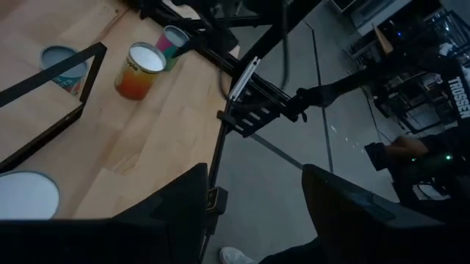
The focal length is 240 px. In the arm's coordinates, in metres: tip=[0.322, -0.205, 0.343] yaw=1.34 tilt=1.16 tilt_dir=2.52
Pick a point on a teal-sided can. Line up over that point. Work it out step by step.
Teal-sided can: at (54, 53)
Going straight down, the gripper lands: below the image
Gap right in the image ≈ -0.151 m
Gap up in the image ≈ 0.285 m
Image right, in the arm's axes = (cos(yaw), sin(yaw)) = (cos(1.34), sin(1.34)) = (0.229, 0.973)
Image up, in the arm's axes = (-sin(yaw), cos(yaw)) = (-0.973, 0.229)
Move = gap right · image right + gap up · image up = -0.151 · (0.229, 0.973) + 0.285 · (-0.973, 0.229) = (-0.312, -0.082) m
Goal = tip + move = (0.322, -0.205) + (-0.312, -0.082) = (0.010, -0.287) m
Distance to move = √((-0.312)² + (-0.082)²) = 0.323 m
Lined up to begin with (within 0.02 m)? 0.323 ≥ 0.02, so no
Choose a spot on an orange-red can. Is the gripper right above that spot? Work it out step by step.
Orange-red can: at (145, 61)
Going straight down, the gripper lands: below the image
Gap right in the image ≈ -0.028 m
Gap up in the image ≈ 0.324 m
Image right, in the arm's axes = (cos(yaw), sin(yaw)) = (cos(1.34), sin(1.34)) = (0.229, 0.973)
Image up, in the arm's axes = (-sin(yaw), cos(yaw)) = (-0.973, 0.229)
Move = gap right · image right + gap up · image up = -0.028 · (0.229, 0.973) + 0.324 · (-0.973, 0.229) = (-0.322, 0.047) m
Goal = tip + move = (0.322, -0.205) + (-0.322, 0.047) = (0.000, -0.158) m
Distance to move = √((-0.322)² + 0.047²) = 0.325 m
Lined up (within 0.02 m)? 0.325 ≥ 0.02, so no
